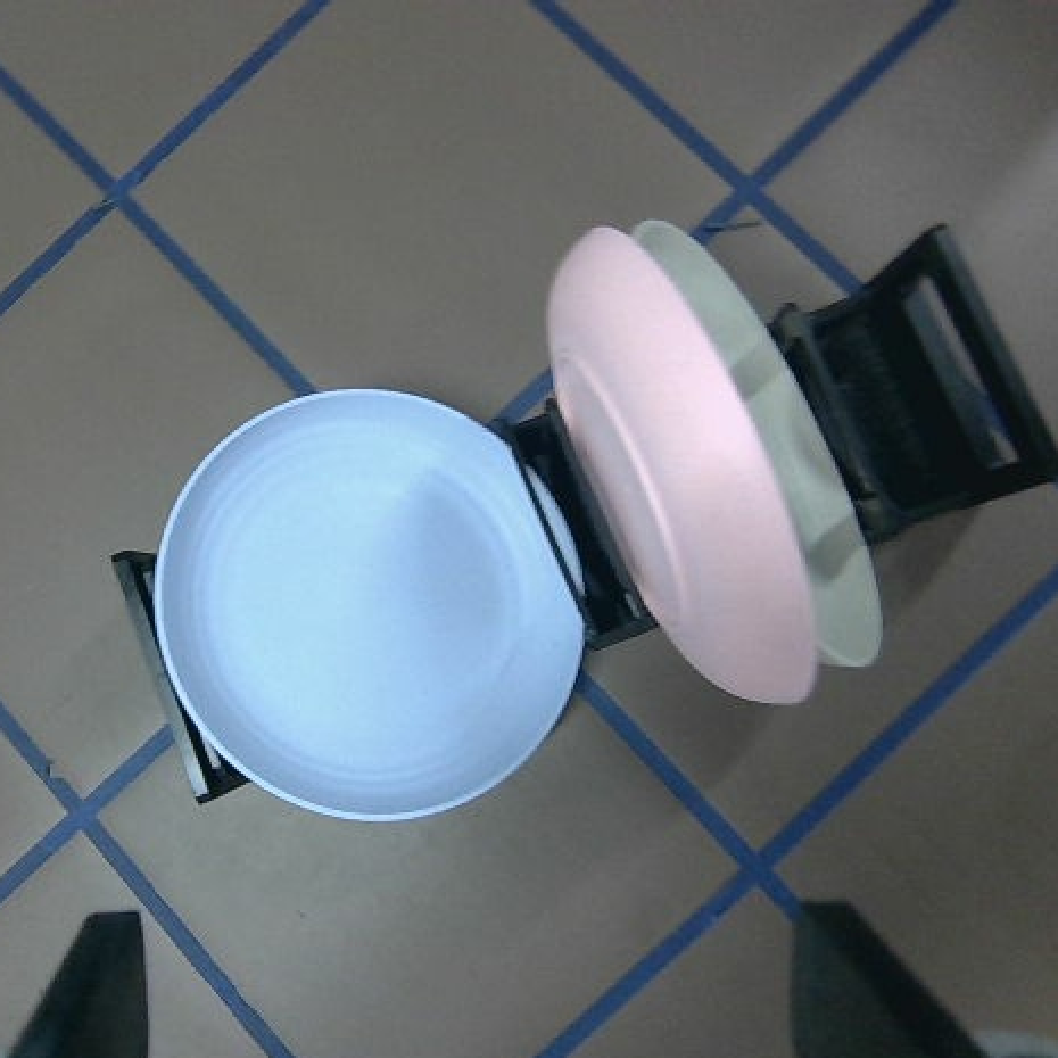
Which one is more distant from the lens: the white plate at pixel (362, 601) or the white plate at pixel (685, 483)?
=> The white plate at pixel (362, 601).
